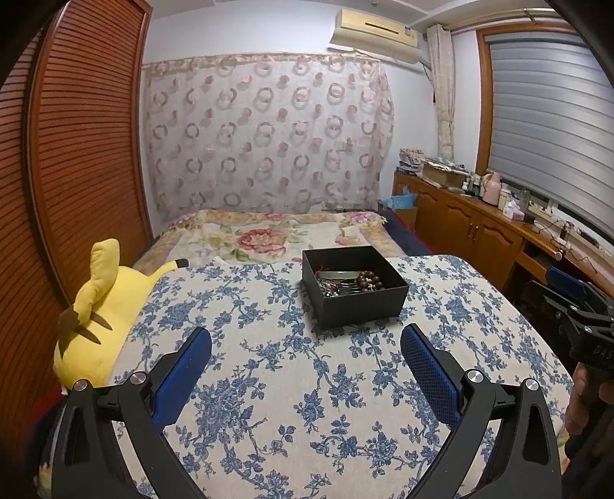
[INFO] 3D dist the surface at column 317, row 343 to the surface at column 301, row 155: 77.8 inches
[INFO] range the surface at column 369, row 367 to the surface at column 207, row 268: 13.3 inches
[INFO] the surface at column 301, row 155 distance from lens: 77.3 inches
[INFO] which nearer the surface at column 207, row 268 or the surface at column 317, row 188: The surface at column 207, row 268
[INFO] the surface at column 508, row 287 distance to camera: 42.2 inches
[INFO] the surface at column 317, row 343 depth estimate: 11.4 inches
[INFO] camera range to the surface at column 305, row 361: 10.4 inches
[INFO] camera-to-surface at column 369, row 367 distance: 10.1 inches
